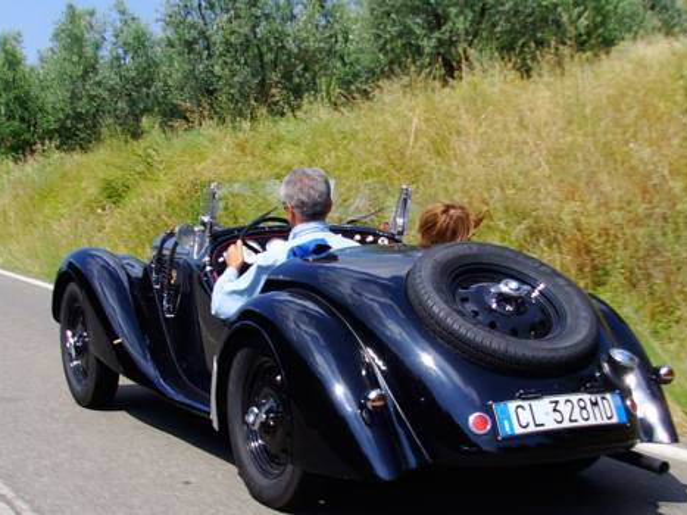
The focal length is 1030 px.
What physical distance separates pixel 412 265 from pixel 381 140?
9093 millimetres

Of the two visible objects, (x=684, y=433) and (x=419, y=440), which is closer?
(x=419, y=440)

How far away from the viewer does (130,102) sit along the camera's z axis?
40.7 meters

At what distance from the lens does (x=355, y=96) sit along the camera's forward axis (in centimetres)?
1593

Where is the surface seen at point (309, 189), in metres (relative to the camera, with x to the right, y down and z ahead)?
(-0.15, -0.29, 4.43)

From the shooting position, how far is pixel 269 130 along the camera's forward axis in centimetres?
1627

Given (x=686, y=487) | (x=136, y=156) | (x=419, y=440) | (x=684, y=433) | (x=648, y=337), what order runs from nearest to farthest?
(x=419, y=440)
(x=686, y=487)
(x=684, y=433)
(x=648, y=337)
(x=136, y=156)

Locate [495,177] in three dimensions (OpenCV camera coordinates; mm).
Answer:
(1426, -755, 9619)

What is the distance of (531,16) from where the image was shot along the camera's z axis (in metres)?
23.7

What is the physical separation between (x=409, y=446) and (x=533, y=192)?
19.1 ft

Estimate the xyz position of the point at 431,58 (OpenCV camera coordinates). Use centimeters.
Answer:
(203, -458, 2354)

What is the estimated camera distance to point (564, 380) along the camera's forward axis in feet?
11.6

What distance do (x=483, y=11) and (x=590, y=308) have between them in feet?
69.7

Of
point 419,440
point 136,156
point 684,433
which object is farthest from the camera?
point 136,156

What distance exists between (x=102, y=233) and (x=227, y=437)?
11171mm

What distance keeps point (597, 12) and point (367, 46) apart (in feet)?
18.3

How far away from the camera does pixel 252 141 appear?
1623 centimetres

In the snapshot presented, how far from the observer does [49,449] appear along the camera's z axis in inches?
199

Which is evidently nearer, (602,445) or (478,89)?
(602,445)

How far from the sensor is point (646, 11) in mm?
34088

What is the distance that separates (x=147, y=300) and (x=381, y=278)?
2.13 metres

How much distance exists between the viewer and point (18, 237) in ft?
61.7

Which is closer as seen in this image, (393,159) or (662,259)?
(662,259)
